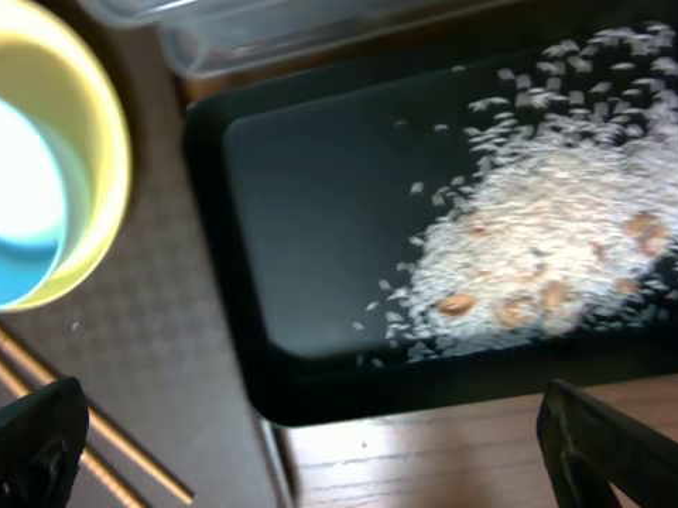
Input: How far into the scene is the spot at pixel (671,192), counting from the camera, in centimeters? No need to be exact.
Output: 26
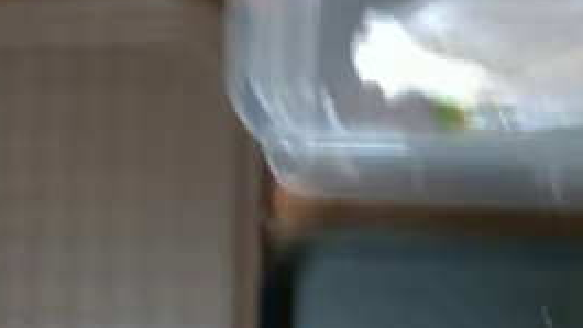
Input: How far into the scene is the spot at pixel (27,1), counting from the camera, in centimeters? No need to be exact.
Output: 34
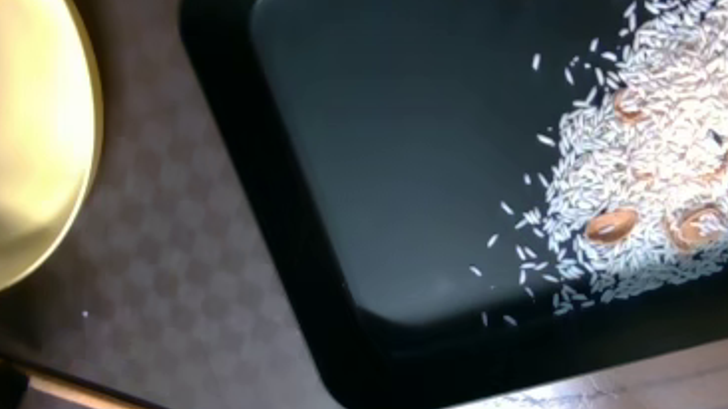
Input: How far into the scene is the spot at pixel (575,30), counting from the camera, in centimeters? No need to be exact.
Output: 25
